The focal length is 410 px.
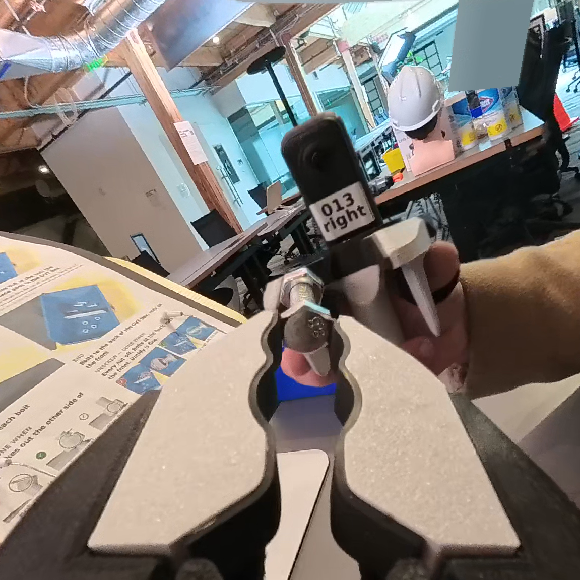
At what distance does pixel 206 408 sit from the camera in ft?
0.282

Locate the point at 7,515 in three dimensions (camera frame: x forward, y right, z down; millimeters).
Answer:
(253, -184, 149)

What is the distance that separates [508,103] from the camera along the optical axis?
1.676 meters

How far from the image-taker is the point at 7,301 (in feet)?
1.360

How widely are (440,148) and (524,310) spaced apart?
5.257ft

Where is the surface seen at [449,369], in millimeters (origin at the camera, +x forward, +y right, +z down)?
(321, 132, 67)

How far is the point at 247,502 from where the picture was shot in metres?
0.064

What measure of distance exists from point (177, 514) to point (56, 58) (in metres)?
4.824

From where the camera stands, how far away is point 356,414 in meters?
0.084

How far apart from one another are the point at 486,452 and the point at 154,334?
15.67 inches

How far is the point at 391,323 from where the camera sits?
9.48 inches

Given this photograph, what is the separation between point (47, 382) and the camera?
1.134 feet

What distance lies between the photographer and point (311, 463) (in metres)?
0.455
